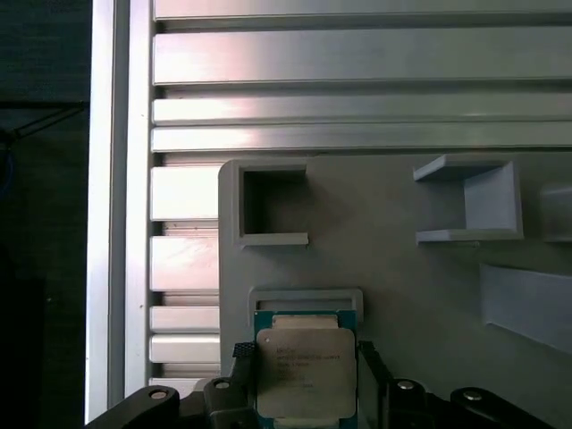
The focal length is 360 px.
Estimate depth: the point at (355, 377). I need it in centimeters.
approx. 15.1 cm

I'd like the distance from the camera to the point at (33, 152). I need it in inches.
approx. 42.2 in

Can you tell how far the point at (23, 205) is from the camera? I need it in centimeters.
approx. 105.6 cm

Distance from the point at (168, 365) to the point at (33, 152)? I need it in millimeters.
approx. 1152 mm

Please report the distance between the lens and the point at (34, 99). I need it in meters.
approx. 1.087 m

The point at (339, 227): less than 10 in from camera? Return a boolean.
true

